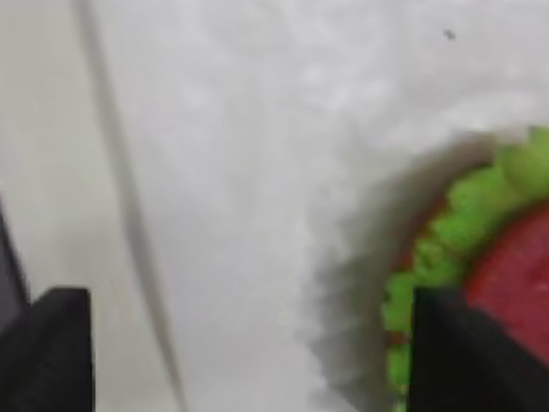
[INFO] greater camera distance (pixel x=534, y=377, pixel x=104, y=327): pixel x=104, y=327
[INFO] pixel x=144, y=55 or pixel x=403, y=205 nearer camera: pixel x=144, y=55
[INFO] depth to pixel x=77, y=257 (inches): 9
[INFO] sensor-to-pixel x=290, y=211 distance (inches): 9
